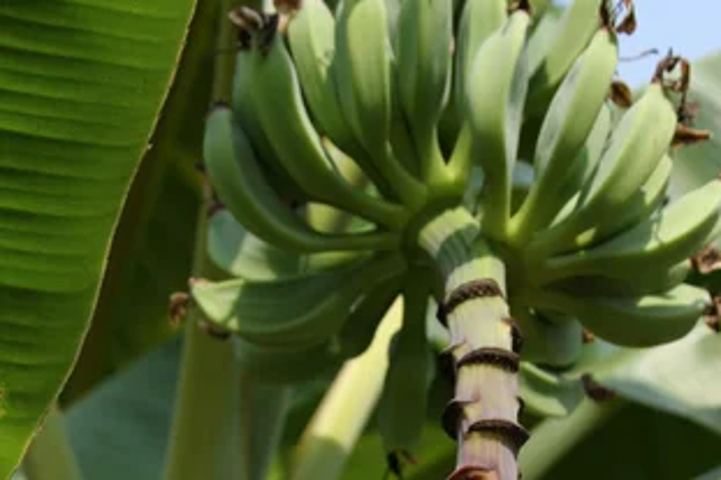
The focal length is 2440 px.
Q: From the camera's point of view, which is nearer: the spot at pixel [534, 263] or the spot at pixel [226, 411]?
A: The spot at pixel [534, 263].
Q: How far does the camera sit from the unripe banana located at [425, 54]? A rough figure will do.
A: 4 ft.
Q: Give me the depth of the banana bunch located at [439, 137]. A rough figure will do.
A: 4 ft.
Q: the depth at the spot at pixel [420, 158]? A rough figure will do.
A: 4 ft.
